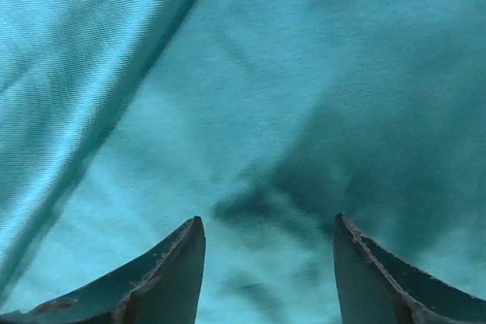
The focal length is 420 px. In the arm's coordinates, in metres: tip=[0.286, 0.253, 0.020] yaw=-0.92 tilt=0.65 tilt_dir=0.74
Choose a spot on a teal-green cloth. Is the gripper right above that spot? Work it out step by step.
Teal-green cloth: at (79, 120)
Where the gripper would land: (270, 217)
Gap right in the picture ~ -0.072 m
Gap up in the picture ~ 0.036 m
Picture right, in the arm's axes = (cos(yaw), sin(yaw)) = (cos(-0.92), sin(-0.92)) = (0.606, -0.796)
Picture up, in the arm's axes = (-sin(yaw), cos(yaw)) = (0.796, 0.606)
Move = gap right * picture right + gap up * picture up = -0.072 * (0.606, -0.796) + 0.036 * (0.796, 0.606) = (-0.015, 0.079) m
Goal = tip + move = (0.286, 0.253) + (-0.015, 0.079) = (0.271, 0.332) m
Length of the move = sqrt((-0.015)**2 + 0.079**2) = 0.080 m
Lined up (within 0.02 m)? 0.080 >= 0.02, so no
